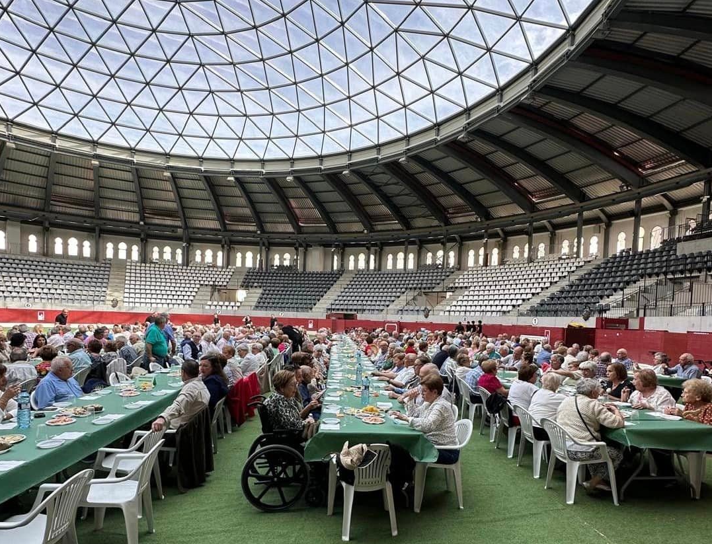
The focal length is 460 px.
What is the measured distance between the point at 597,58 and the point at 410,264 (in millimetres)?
32602

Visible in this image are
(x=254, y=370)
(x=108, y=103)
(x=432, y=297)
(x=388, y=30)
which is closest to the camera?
(x=254, y=370)

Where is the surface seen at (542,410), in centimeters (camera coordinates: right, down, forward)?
(329, 245, 817)

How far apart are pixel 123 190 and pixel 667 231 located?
159 feet

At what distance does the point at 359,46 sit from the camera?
92.5 ft

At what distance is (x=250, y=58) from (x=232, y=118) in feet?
23.5

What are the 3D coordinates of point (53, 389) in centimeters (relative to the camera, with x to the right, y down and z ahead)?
(-539, 210, 812)

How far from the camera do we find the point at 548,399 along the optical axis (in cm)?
812

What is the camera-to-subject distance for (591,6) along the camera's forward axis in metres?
18.8

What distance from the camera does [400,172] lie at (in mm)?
40428

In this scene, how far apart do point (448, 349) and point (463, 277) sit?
3075 centimetres

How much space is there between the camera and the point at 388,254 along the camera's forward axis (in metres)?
53.5

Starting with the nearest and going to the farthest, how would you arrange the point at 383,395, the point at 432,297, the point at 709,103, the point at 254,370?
the point at 383,395, the point at 254,370, the point at 709,103, the point at 432,297

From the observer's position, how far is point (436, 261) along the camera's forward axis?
164 feet

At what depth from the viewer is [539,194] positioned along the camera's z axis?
3809 cm

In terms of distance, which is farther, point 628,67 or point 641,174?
point 641,174

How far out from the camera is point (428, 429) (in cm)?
654

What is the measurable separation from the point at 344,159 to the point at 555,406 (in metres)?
32.7

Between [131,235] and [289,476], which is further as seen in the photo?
[131,235]

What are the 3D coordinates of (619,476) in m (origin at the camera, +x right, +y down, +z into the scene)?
(4.53, 3.53, 8.02)

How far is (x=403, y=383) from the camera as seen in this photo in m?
11.2

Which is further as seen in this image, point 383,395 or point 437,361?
point 437,361

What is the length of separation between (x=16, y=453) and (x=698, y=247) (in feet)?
104
